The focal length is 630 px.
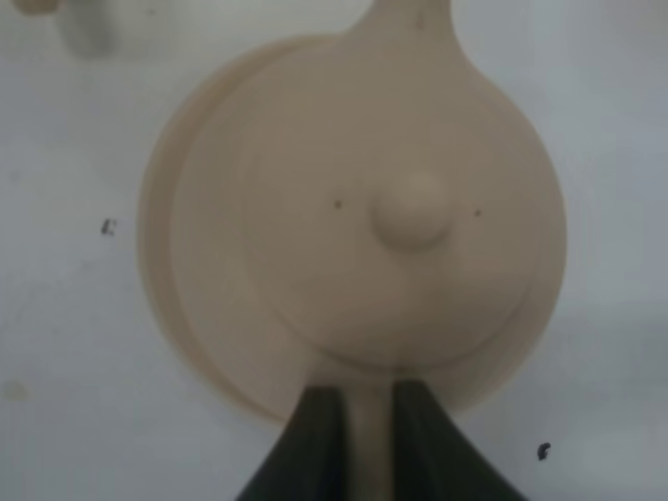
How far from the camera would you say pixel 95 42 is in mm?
181

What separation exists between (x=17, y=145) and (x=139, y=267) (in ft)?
0.153

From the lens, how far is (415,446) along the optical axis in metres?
0.092

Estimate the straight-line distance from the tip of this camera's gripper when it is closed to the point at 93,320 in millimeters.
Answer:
90

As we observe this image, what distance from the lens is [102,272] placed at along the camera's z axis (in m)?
0.178

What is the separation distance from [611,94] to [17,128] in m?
0.179

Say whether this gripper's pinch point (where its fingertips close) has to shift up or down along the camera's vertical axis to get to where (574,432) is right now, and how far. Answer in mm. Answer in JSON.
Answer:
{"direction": "down", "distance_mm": 26}

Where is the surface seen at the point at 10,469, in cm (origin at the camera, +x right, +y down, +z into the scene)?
(-8.7, 5.8, 17.1)

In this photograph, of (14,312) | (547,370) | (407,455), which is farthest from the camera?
(547,370)

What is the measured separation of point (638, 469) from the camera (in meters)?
0.202

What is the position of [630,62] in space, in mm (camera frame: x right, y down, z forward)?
(96, -62, 209)

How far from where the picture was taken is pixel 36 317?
0.174 meters

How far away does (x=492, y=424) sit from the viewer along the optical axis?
195mm

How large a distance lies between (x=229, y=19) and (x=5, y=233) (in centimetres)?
8.7

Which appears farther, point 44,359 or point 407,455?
point 44,359

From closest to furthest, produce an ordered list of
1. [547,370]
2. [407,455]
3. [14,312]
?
1. [407,455]
2. [14,312]
3. [547,370]

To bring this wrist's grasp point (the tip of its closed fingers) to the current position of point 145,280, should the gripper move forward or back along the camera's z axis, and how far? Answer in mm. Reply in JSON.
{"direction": "forward", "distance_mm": 58}

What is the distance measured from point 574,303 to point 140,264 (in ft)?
0.434

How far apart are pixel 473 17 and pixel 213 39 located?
0.081m

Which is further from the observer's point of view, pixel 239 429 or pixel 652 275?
pixel 652 275

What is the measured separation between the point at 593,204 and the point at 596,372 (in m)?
0.053

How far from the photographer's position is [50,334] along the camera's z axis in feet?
0.573

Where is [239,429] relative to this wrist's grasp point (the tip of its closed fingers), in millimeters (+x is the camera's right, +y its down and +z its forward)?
(-30, 21, 61)

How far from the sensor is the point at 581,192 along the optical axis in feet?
0.668

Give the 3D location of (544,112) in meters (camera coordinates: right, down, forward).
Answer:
(0.066, -0.044, 0.203)

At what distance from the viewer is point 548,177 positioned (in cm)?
20.0

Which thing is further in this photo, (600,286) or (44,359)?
(600,286)
